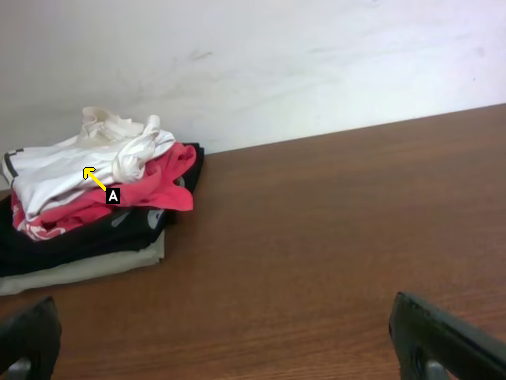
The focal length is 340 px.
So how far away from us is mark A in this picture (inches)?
15.0 inches
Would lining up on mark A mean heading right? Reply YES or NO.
NO
